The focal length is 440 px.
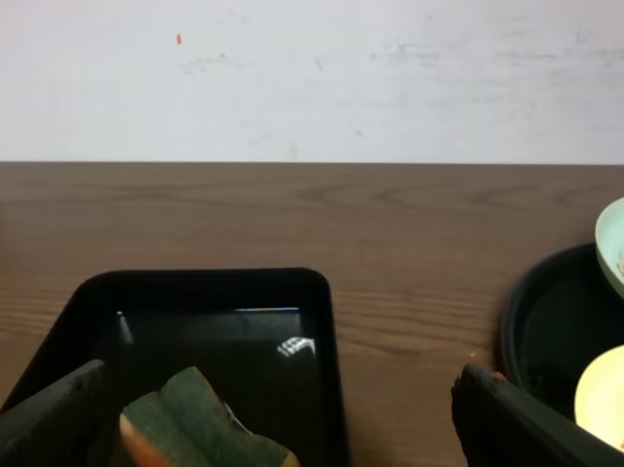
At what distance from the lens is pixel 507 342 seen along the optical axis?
0.303 meters

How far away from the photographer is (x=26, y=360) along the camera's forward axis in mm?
305

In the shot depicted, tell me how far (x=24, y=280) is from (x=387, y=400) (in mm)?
334

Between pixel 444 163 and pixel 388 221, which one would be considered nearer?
pixel 388 221

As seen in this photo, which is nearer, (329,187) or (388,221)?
(388,221)

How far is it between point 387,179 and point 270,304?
283 mm

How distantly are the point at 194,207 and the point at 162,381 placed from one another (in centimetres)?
25.3

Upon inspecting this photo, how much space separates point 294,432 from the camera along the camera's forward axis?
25.8cm

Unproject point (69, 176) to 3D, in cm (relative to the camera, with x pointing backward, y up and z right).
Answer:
(-58.0, 7.8, -33.4)

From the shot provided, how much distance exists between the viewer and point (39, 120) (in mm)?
575

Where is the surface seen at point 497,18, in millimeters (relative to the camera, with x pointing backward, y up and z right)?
(-495, 240, 206)

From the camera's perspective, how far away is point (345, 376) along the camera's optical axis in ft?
0.981

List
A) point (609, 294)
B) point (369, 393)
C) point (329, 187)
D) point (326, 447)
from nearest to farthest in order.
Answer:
point (326, 447), point (369, 393), point (609, 294), point (329, 187)

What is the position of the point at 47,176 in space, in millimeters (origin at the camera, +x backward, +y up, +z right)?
(-582, 79, -366)

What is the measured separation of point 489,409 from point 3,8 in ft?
2.147

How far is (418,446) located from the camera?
10.09 inches

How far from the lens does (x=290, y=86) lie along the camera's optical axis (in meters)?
0.532

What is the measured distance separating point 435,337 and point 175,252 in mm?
251

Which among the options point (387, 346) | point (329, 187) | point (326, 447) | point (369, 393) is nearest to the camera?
point (326, 447)

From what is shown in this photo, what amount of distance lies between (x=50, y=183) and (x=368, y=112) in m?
0.428

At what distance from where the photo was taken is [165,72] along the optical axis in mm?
525

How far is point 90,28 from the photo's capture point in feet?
1.659

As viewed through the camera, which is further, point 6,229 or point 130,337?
point 6,229
